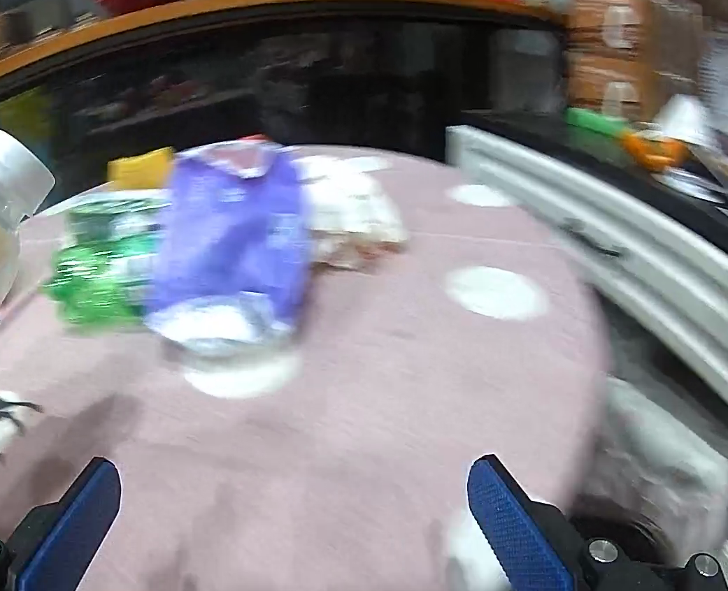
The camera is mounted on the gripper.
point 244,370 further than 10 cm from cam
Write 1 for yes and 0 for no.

1

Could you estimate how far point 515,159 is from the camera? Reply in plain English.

The camera is 68 cm from point 515,159.

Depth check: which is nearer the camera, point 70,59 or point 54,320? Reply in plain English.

Point 54,320 is nearer.

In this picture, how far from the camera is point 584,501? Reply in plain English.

Its depth is about 33 cm.

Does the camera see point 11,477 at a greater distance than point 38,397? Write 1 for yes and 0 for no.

0

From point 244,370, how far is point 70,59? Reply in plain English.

Somewhere around 66 cm.

